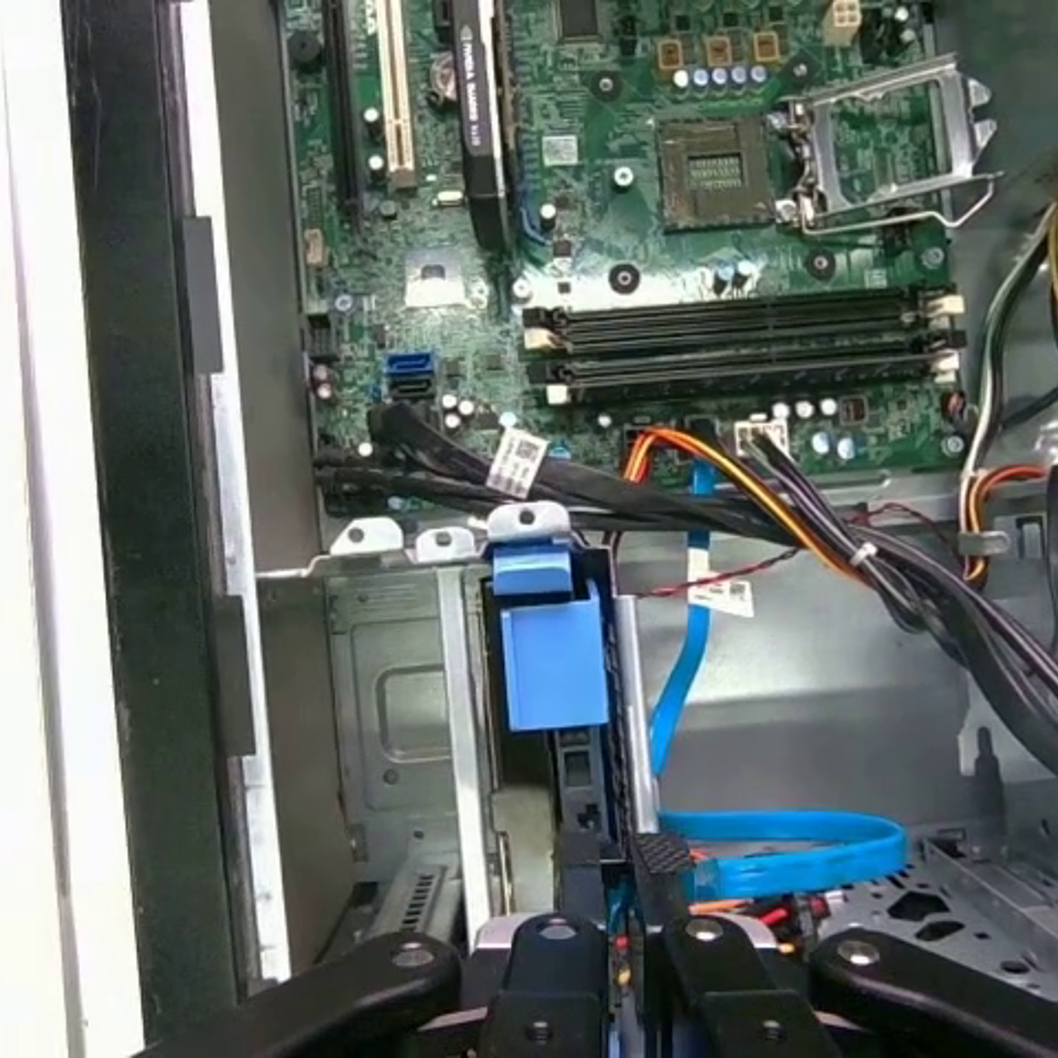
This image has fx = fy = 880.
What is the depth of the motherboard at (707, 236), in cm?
33.2
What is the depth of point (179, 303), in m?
0.17
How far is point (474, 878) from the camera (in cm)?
18.7
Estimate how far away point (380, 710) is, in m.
0.34
